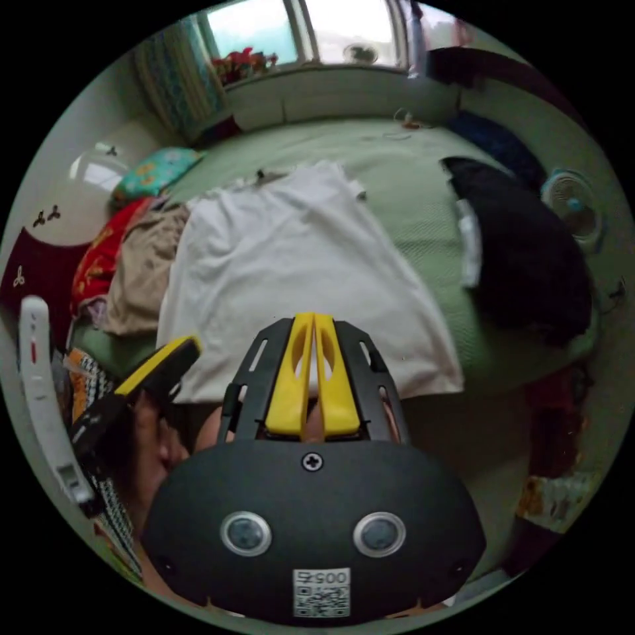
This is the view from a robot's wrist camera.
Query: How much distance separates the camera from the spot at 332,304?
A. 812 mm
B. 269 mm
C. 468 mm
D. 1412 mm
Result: B
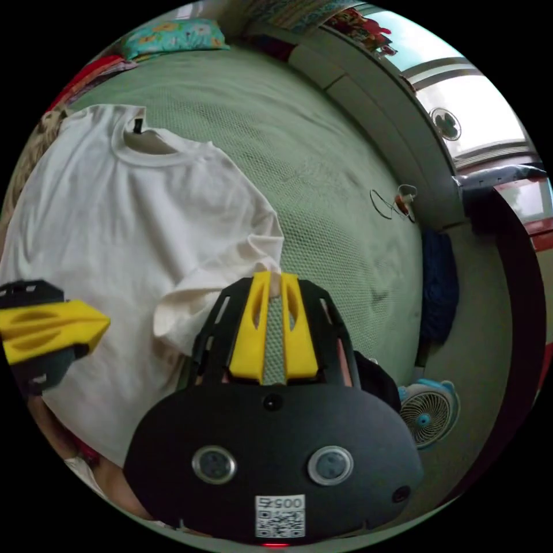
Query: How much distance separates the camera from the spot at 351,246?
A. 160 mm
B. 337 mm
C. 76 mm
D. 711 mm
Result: B
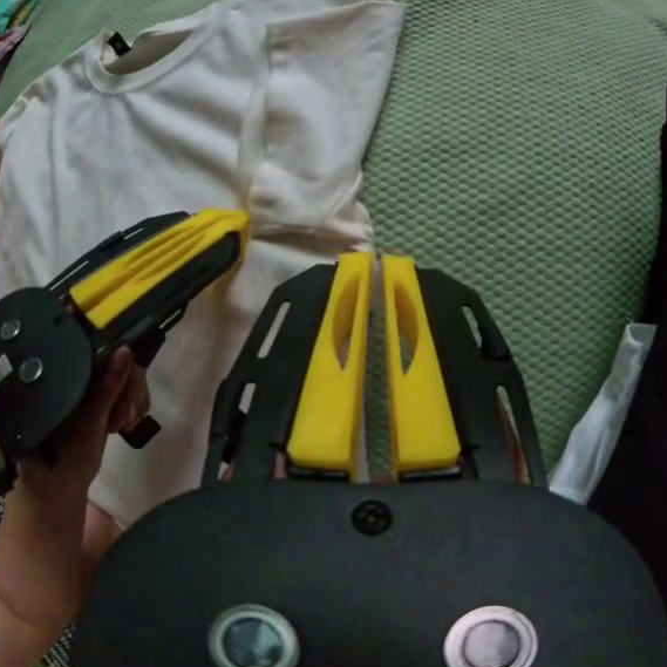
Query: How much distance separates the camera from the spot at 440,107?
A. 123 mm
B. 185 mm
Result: B
